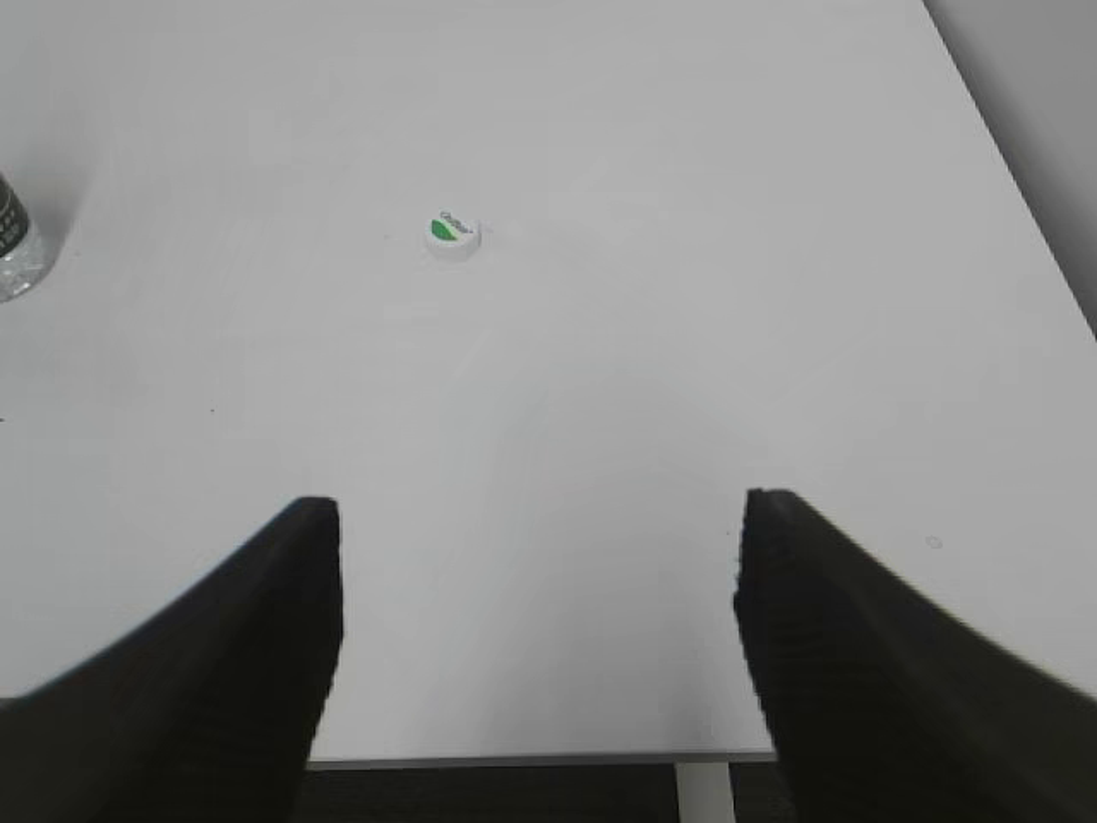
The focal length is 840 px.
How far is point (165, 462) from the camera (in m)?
0.390
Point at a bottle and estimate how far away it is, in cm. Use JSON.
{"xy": [24, 261], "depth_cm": 44.2}
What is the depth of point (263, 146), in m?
0.521
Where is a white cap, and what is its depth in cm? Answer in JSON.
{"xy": [451, 235], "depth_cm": 46.5}
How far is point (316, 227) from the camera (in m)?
0.482
